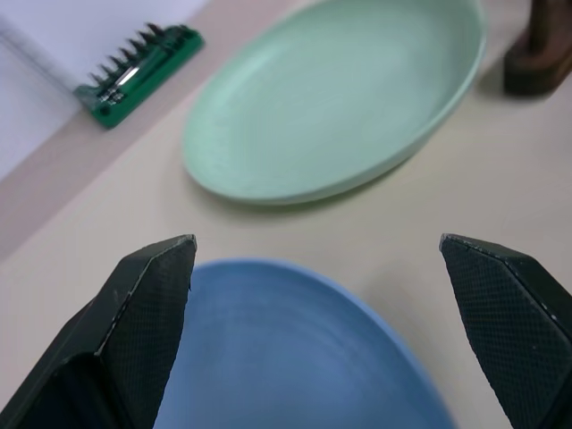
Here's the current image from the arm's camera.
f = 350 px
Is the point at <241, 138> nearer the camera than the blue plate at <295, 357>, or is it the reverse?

the blue plate at <295, 357>

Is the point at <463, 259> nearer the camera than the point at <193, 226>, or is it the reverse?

the point at <463, 259>

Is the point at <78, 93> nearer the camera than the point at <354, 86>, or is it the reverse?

the point at <354, 86>

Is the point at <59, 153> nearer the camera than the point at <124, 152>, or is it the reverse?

the point at <124, 152>

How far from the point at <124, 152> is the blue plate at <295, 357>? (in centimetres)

30.3 cm

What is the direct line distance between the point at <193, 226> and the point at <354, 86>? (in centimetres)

14.7 cm

